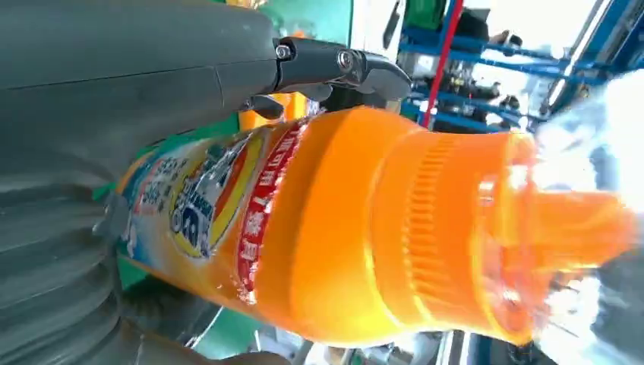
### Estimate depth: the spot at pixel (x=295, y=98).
55.1 cm

